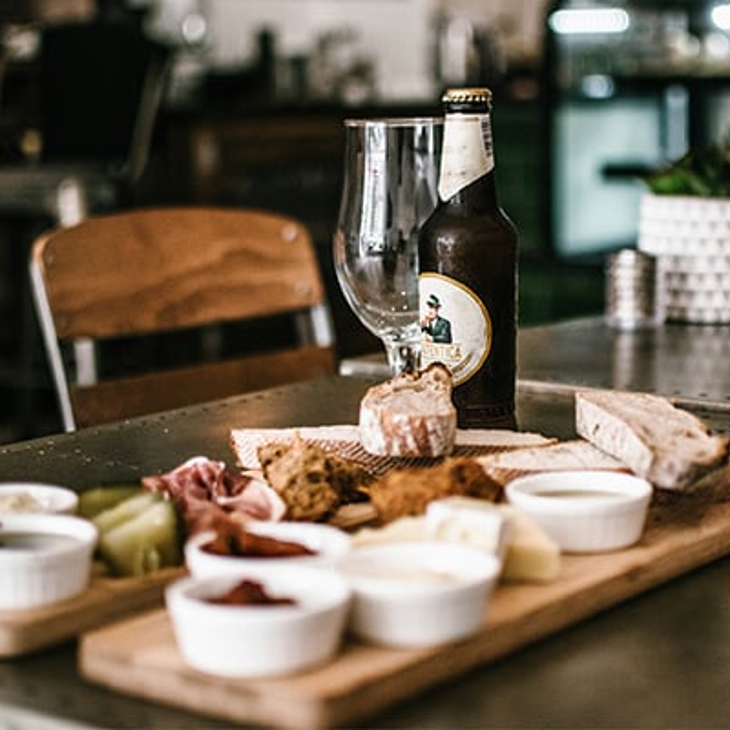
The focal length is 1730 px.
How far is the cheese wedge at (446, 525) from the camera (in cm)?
101.5
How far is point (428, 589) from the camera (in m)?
0.91
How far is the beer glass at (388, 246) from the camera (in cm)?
158.7
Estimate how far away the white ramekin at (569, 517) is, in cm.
109.4
